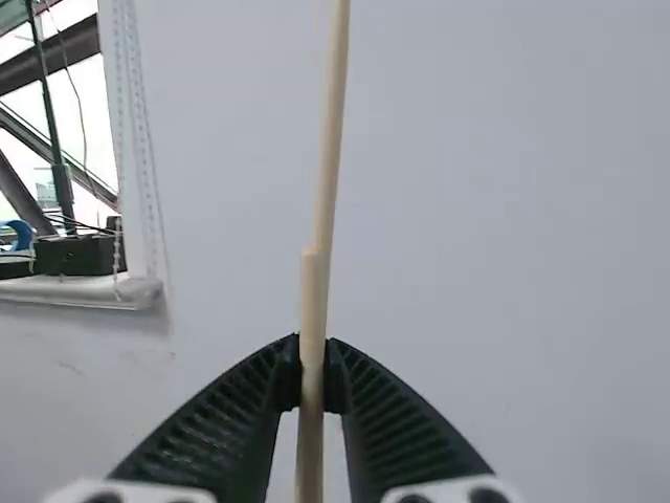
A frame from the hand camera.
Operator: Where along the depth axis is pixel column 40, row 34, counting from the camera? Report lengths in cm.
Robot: Approximately 76.4 cm
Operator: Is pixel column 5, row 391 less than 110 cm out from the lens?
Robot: Yes
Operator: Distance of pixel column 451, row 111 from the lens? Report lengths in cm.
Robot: Approximately 34.2 cm
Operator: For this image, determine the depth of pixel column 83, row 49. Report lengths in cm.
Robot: Approximately 76.5 cm
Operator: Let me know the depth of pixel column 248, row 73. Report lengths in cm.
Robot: Approximately 42.9 cm
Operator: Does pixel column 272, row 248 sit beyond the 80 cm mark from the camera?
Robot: No
